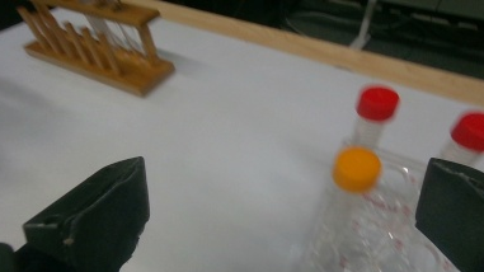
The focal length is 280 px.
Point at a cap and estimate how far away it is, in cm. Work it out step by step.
Location: (357, 164)
Endpoints: (334, 164), (379, 175)
Size in the image = sqrt((379 - 334)^2 + (175 - 164)^2) = 46 px
Physical size: about 2.0 cm
Distance from the camera = focal length * physical size / size in the image = 280 * 2.0 / 46 = 12.2 cm
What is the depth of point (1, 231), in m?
0.238
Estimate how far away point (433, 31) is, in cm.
167.7
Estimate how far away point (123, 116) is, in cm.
33.2
